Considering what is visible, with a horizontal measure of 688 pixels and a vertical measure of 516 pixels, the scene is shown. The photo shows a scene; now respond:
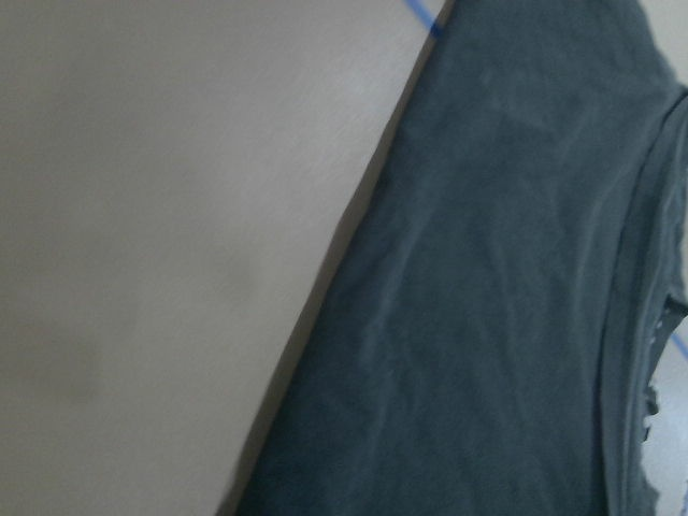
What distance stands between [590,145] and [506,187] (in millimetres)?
117

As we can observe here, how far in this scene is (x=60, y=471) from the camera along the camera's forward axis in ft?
0.58

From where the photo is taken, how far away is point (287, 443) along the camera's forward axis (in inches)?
8.92

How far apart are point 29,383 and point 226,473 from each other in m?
0.09

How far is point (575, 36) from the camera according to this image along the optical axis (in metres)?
0.37

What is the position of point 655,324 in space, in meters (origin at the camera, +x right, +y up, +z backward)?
(0.275, -0.056, -0.441)

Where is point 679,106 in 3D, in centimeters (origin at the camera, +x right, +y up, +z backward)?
(32.4, 14.9, -48.1)

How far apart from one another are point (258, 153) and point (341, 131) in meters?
0.05

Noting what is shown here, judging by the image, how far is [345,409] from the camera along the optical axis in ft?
0.78

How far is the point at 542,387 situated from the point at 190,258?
10.07 inches

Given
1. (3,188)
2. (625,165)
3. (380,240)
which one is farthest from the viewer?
(625,165)

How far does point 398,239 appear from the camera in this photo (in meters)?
0.27

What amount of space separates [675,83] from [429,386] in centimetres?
42.3

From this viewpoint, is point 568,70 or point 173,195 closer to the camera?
point 173,195

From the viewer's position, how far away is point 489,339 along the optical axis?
0.30 metres

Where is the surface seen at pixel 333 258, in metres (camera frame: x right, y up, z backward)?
(-0.005, 0.001, -0.248)

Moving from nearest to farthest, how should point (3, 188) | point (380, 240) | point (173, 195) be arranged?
point (3, 188) < point (173, 195) < point (380, 240)

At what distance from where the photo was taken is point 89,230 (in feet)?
0.61

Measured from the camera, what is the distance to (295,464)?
22.5cm

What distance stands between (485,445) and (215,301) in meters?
0.19

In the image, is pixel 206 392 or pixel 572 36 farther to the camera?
pixel 572 36

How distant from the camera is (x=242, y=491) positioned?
219mm

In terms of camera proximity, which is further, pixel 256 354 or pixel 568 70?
pixel 568 70
